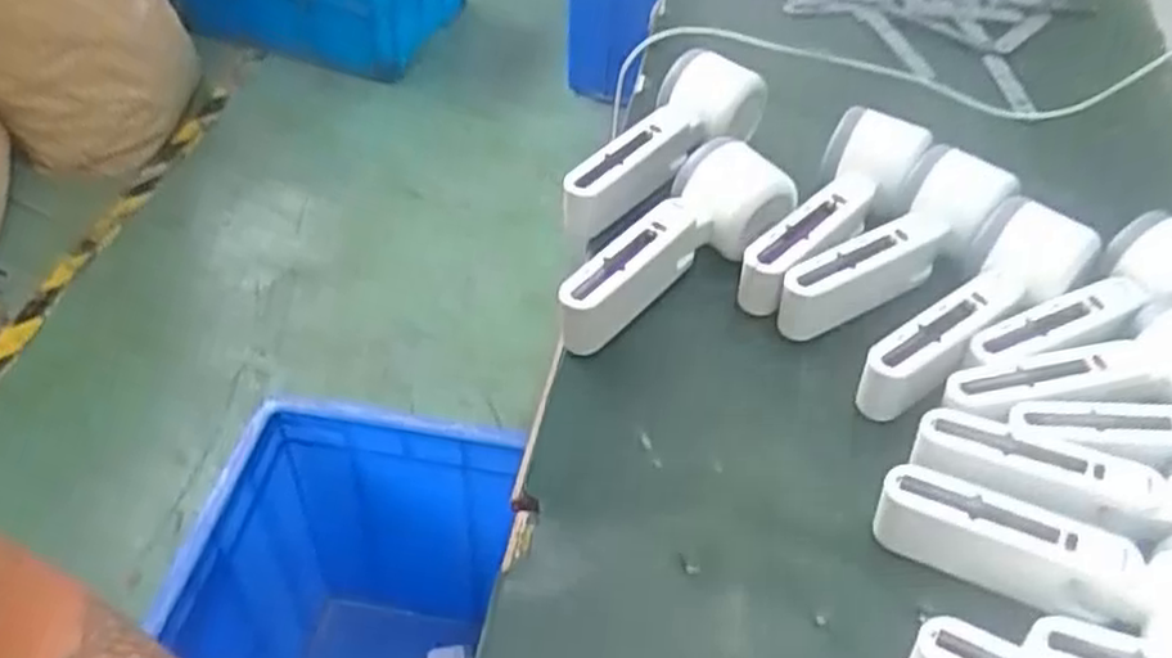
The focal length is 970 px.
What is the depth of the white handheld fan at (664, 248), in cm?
53.9
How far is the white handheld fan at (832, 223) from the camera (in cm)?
56.6
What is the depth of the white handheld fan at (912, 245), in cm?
54.6
